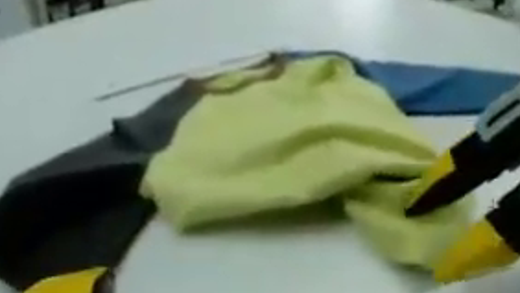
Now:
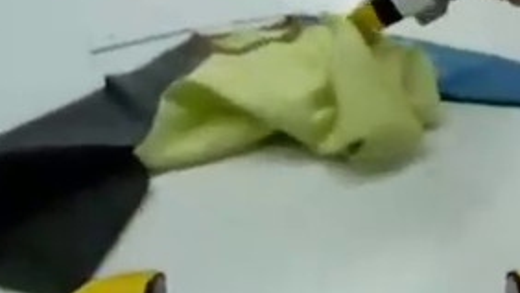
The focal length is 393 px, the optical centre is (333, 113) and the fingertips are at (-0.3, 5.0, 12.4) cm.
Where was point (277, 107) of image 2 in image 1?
[266, 143]
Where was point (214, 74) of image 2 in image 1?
[208, 114]
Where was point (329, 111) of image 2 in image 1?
[317, 141]
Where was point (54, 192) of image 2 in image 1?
[74, 222]
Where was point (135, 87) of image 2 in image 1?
[139, 129]
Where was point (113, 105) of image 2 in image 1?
[120, 147]
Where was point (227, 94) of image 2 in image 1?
[221, 133]
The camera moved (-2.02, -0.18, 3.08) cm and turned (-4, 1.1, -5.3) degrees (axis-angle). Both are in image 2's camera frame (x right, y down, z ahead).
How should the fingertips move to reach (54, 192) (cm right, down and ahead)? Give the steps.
Match in image 1: (74, 222)
Lens distortion: too large to triangulate
Depth by eye ≈ 18.8 cm
Right of the camera ≈ -16.7 cm
Down from the camera ≈ 4.8 cm
Offset = (right, down, depth) - fingertips = (-16.7, 4.8, 18.8) - (-0.3, 5.0, 12.4) = (-16.4, -0.2, 6.4) cm
Between the fingers? no
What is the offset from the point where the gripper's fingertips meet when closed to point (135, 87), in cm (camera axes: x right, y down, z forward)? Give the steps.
Match in image 1: (139, 129)
Lens distortion: too large to triangulate
Depth by eye ≈ 31.1 cm
Right of the camera ≈ -17.3 cm
Down from the camera ≈ -2.2 cm
Offset = (right, down, depth) - fingertips = (-17.3, -2.2, 31.1) - (-0.3, 5.0, 12.4) = (-17.0, -7.2, 18.7) cm
Between the fingers? no
